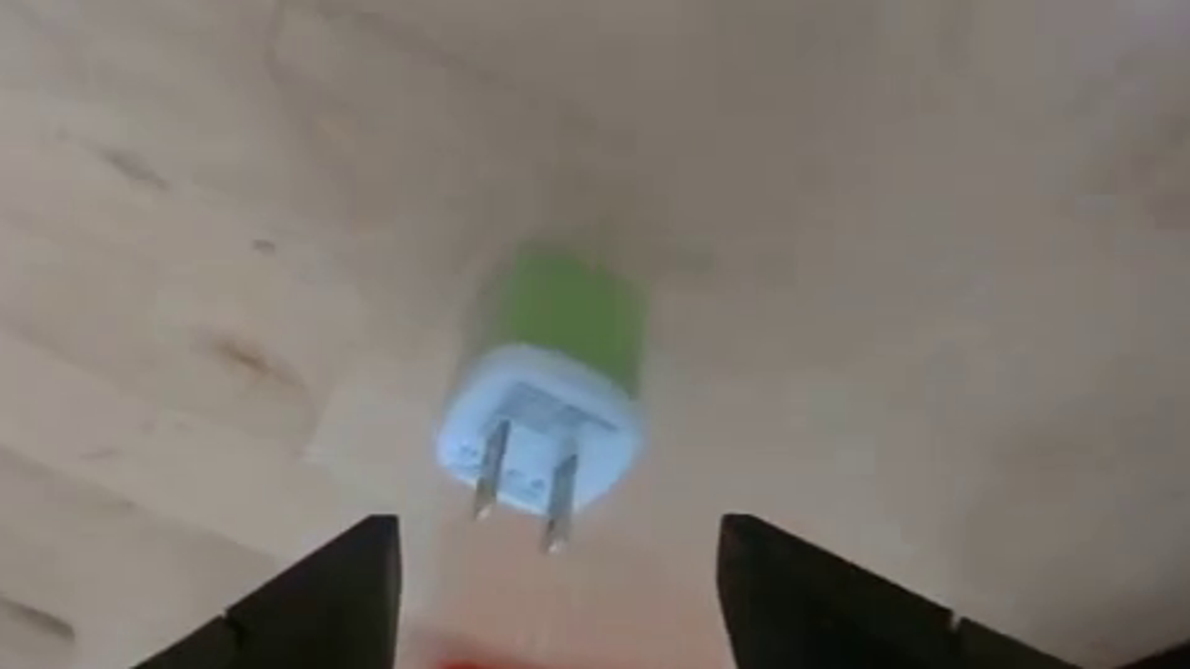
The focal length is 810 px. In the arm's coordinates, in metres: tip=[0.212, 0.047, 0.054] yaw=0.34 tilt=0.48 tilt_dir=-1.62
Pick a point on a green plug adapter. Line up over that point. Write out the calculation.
Green plug adapter: at (547, 405)
Where the gripper would land: (583, 394)
Gap right in the image: about -0.006 m
Gap up in the image: about -0.001 m
Image right, in the arm's axes = (cos(yaw), sin(yaw)) = (cos(0.34), sin(0.34)) = (0.943, 0.333)
Image up, in the arm's axes = (-sin(yaw), cos(yaw)) = (-0.333, 0.943)
Move = gap right * image right + gap up * image up = -0.006 * (0.943, 0.333) + (-0.001) * (-0.333, 0.943) = (-0.005, -0.003) m
Target = tip + move = (0.212, 0.047) + (-0.005, -0.003) = (0.207, 0.044) m
Length of the move = sqrt((-0.005)^2 + (-0.003)^2) = 0.006 m
Lined up to begin with (within 0.02 m)? 0.006 < 0.02, so yes
